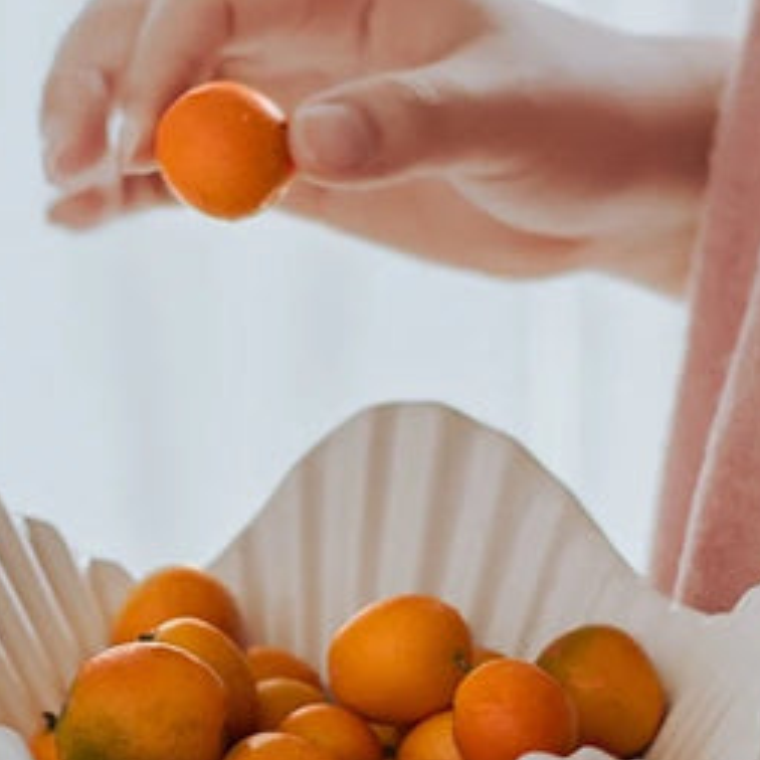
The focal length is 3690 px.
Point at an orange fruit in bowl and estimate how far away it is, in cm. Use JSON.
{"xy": [143, 716], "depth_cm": 78.3}
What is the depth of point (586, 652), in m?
0.818
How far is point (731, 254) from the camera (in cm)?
89.0
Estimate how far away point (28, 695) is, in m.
0.848
